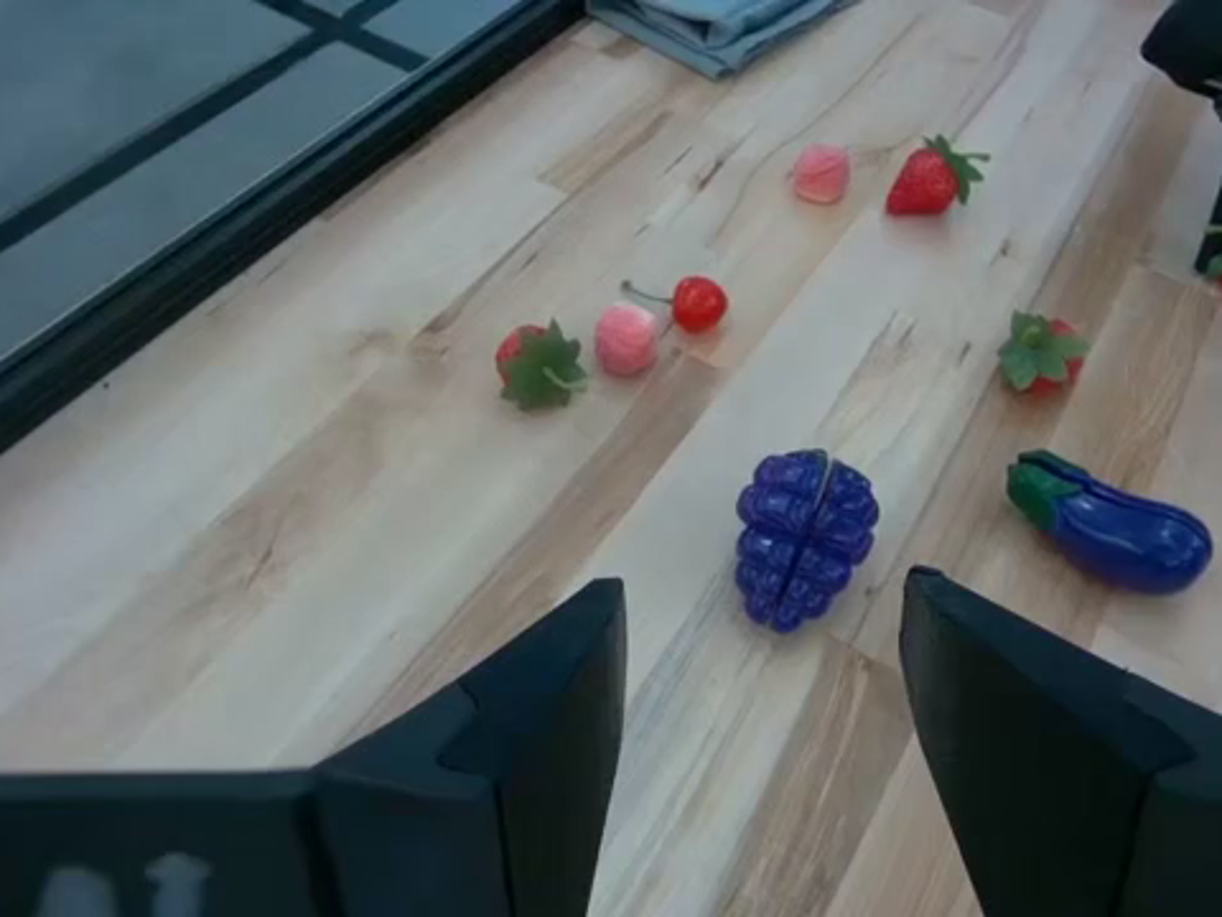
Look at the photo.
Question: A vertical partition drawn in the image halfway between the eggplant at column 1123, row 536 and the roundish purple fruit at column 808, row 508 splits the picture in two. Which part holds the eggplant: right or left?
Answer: right

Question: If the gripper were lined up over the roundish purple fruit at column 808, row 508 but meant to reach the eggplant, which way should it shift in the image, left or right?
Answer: right

